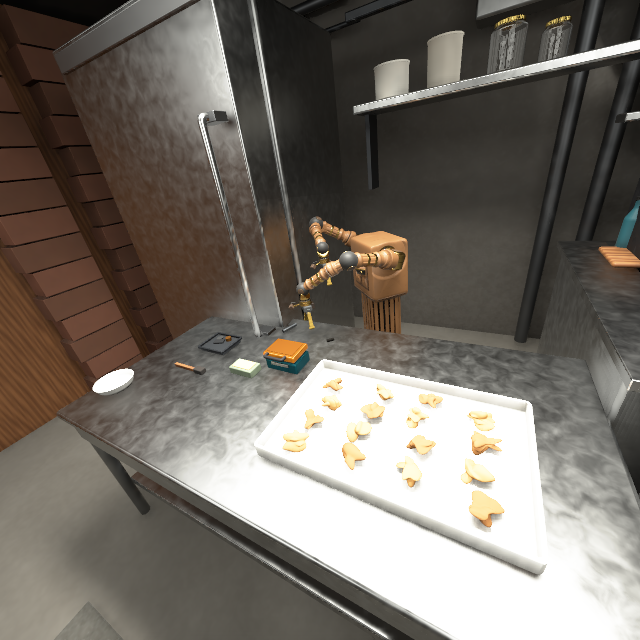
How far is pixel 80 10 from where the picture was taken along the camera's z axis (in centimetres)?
231.2

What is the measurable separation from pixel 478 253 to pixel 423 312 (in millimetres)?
803

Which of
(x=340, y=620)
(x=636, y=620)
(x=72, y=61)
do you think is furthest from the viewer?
(x=72, y=61)

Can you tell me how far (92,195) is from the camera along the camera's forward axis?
2564 mm

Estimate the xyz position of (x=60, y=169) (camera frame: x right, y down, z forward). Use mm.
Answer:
(-2201, -1277, 2510)

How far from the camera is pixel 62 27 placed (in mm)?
2266

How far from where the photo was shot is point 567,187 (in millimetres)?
2202

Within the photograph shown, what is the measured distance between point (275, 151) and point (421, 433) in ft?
5.243

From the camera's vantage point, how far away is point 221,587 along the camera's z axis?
1413 mm

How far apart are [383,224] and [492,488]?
257.6 cm

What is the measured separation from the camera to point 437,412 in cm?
108.5

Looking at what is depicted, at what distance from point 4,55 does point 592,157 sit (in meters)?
4.281

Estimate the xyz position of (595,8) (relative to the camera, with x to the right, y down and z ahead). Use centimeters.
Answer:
(154.2, -174.3, 165.6)

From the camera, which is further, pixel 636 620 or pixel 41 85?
pixel 41 85

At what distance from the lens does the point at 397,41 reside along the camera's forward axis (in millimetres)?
2263

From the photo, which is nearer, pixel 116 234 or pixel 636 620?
pixel 636 620

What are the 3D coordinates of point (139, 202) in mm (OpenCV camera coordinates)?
(-1167, -759, 1913)

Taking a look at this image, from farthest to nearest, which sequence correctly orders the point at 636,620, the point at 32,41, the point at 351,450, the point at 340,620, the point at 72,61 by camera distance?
the point at 32,41 → the point at 72,61 → the point at 340,620 → the point at 351,450 → the point at 636,620

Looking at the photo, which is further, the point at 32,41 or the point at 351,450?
the point at 32,41

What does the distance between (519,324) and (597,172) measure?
1.222 metres

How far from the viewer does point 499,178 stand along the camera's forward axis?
2364 millimetres

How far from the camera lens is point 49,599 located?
1.460m

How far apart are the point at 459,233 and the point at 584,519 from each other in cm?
240.6
